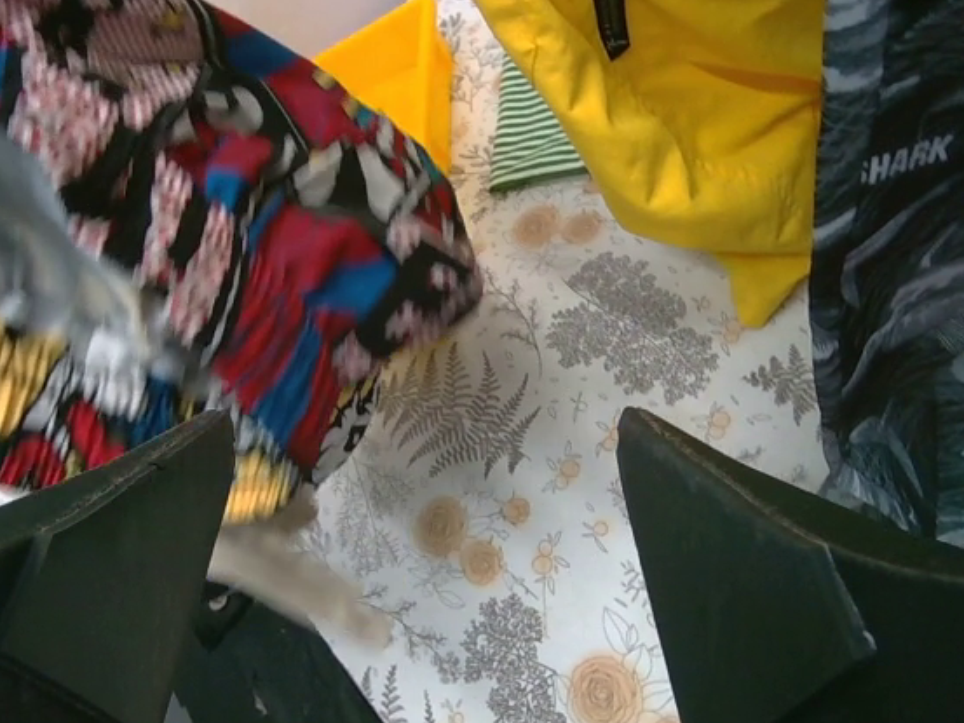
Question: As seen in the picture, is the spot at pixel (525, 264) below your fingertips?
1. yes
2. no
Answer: 2. no

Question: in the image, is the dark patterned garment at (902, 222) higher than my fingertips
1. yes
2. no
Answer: 1. yes

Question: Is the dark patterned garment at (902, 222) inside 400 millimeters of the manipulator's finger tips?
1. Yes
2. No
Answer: 1. Yes

